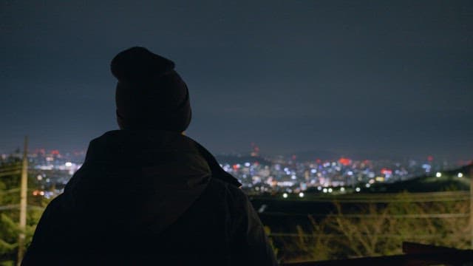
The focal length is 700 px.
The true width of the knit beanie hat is 22 centimeters.
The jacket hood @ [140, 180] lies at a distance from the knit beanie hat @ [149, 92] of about 30 centimeters.
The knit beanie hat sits 208 centimeters from the camera.
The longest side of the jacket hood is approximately 43 centimeters.
